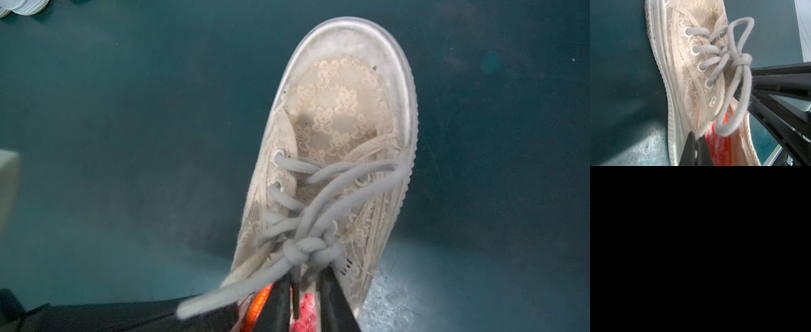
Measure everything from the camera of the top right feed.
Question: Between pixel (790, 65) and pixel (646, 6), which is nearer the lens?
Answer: pixel (790, 65)

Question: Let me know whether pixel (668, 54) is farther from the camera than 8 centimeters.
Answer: yes

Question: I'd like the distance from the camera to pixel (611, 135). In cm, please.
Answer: I'd say 10.3 centimeters.

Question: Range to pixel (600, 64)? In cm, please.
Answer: It's roughly 9.7 centimeters from the lens.

